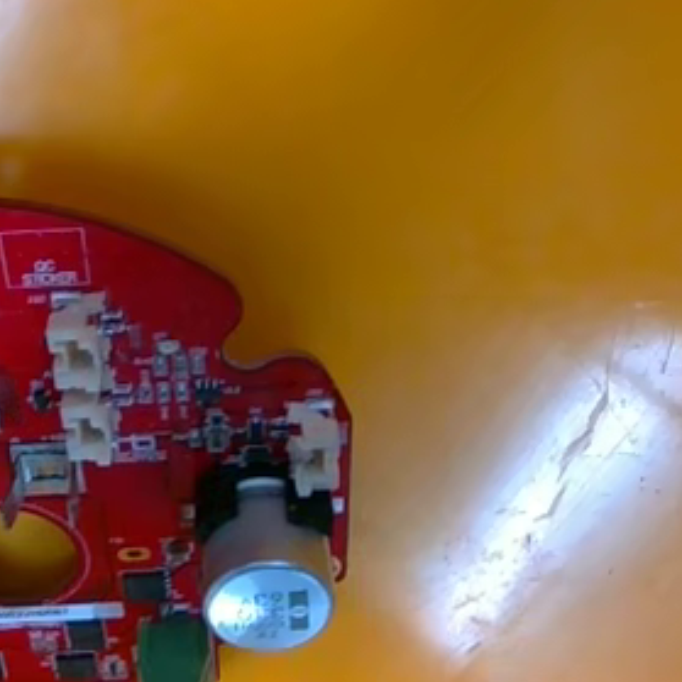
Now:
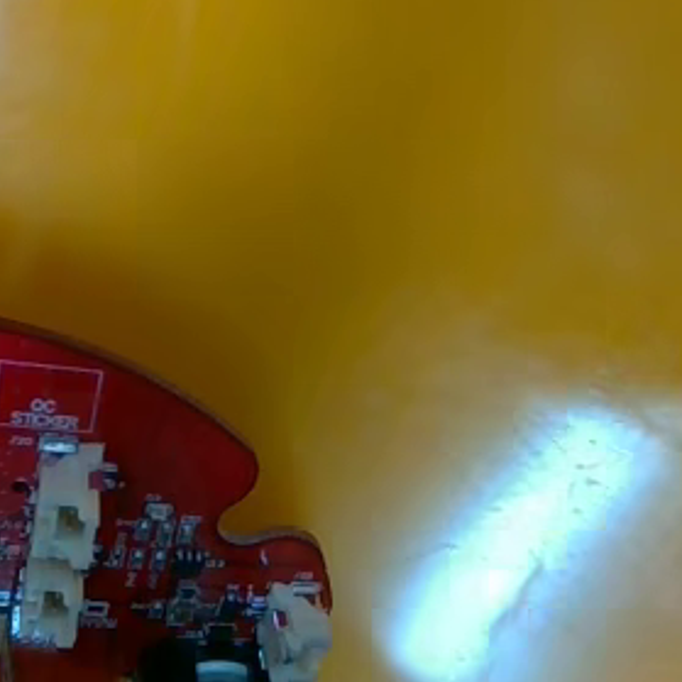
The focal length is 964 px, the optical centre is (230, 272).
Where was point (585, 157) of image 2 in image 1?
[645, 28]
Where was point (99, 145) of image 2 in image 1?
[239, 23]
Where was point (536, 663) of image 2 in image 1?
[601, 487]
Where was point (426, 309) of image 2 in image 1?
[510, 163]
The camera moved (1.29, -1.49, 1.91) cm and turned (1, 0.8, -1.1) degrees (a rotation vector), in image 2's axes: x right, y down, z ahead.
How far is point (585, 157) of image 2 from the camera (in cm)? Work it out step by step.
Match in image 1: (645, 28)
Lens distortion: small
With the camera's turn undone = (645, 28) rotated by (-1, -0.8, 1.1) degrees = (632, 55)
Shift in y = 55 - 157 = -102 px
Pixels from centre = 55 - 272 = -217 px
Depth = (focal length * move down - pixels from centre * move ahead) / shift = (964 * (-1.49) - (-217) * 1.91) / (-102) = (-1436.36 - (-414.47)) / (-102) = -1021.89 / (-102) = 10.0 cm
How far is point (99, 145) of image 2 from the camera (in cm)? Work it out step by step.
Match in image 1: (239, 23)
Lens distortion: small
With the camera's turn undone = (239, 23) rotated by (-1, -0.8, 1.1) degrees = (230, 41)
Shift in x = 230 - 99 = 131 px
Pixels from centre = 230 - 230 = 0 px
Depth = (focal length * move right - pixels from centre * move ahead) / shift = (964 * 1.29 - 0 * 1.91) / 131 = (1243.56 - 0) / 131 = 1243.56 / 131 = 9.5 cm
